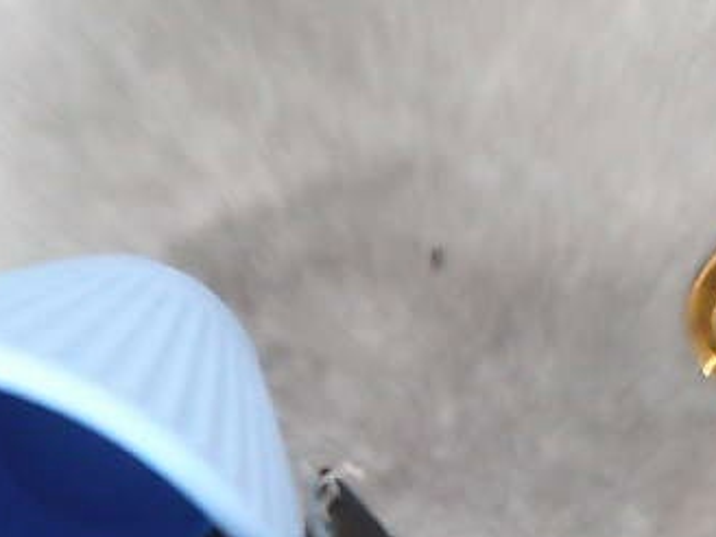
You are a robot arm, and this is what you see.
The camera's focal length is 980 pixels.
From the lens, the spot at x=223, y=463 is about 10 centimeters away.
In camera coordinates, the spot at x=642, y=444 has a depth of 19 centimeters.
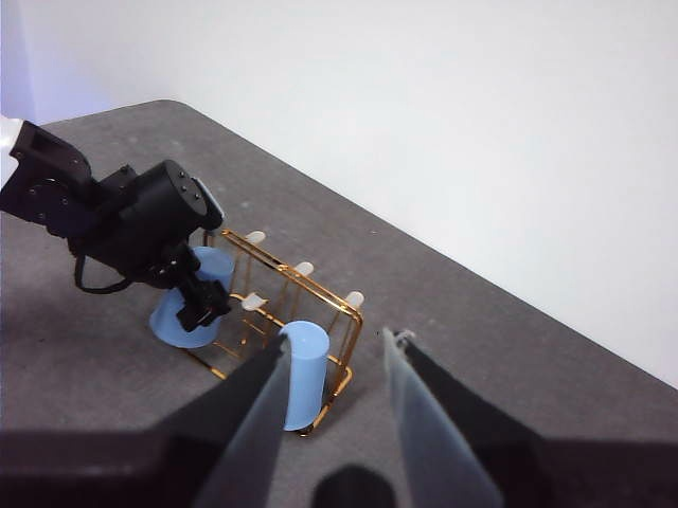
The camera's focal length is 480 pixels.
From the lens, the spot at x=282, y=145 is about 104 centimeters away.
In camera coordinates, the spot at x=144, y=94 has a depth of 116 centimeters.
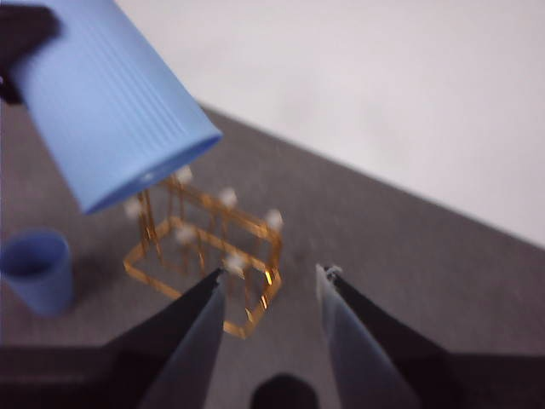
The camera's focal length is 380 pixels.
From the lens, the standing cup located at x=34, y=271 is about 54 centimeters away.
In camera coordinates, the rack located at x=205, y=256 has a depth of 65 centimeters.
